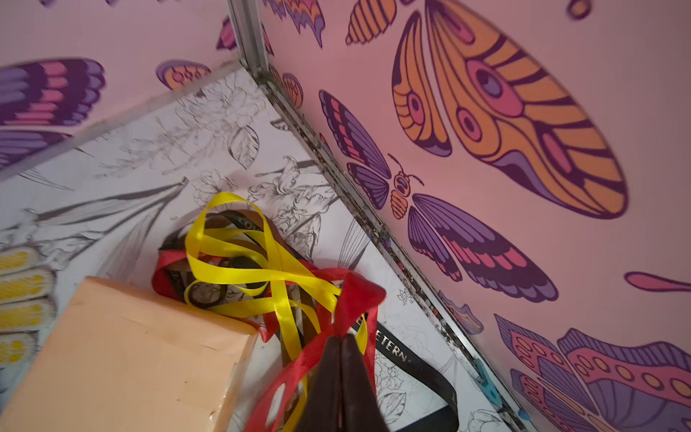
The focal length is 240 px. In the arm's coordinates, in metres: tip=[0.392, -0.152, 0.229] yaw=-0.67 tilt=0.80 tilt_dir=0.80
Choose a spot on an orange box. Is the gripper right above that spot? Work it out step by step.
Orange box: at (140, 363)
Spot straight below the gripper: (341, 349)
Gap right in the image ≈ -0.165 m
Gap up in the image ≈ -0.034 m
Image right, in the arm's axes = (cos(yaw), sin(yaw)) = (cos(-0.67), sin(-0.67)) = (0.784, -0.621)
Image up, in the arm's axes = (-sin(yaw), cos(yaw)) = (0.621, 0.784)
Move = gap right × image right + gap up × image up = -0.165 × (0.784, -0.621) + (-0.034) × (0.621, 0.784) = (-0.150, 0.076) m
Goal = tip + move = (0.392, -0.152) + (-0.150, 0.076) = (0.242, -0.076) m
Length of the move = √((-0.150)² + 0.076²) = 0.168 m
Lined up (within 0.02 m)? 0.168 ≥ 0.02, so no
